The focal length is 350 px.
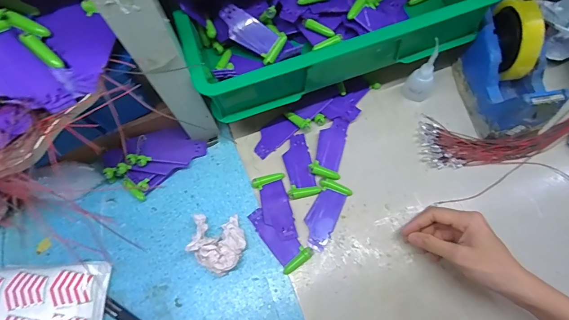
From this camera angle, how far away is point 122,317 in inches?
16.37

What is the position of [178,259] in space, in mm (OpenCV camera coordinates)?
(-135, 126, 441)

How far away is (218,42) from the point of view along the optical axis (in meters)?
0.462

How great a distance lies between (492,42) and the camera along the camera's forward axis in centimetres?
42.9

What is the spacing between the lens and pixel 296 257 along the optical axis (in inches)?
16.76

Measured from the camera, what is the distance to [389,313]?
400 mm

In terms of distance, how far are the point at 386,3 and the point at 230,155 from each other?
29.9 cm

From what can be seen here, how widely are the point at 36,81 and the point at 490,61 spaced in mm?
493

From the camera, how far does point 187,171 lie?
0.483 m

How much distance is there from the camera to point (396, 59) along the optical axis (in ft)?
1.434

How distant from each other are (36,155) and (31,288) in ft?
0.692

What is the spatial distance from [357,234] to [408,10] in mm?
315

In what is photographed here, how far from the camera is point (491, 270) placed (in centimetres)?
35.2

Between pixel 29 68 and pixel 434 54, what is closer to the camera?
pixel 29 68

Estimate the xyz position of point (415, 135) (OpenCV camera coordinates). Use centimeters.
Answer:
(18.3, -3.4, 48.4)

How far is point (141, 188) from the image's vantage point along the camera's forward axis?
18.18 inches

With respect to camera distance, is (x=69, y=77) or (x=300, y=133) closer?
(x=69, y=77)

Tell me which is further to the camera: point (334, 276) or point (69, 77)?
point (334, 276)

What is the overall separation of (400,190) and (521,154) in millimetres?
162

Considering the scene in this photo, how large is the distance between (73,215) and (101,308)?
5.37 inches

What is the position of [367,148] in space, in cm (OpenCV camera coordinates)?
(11.6, -1.7, 48.2)
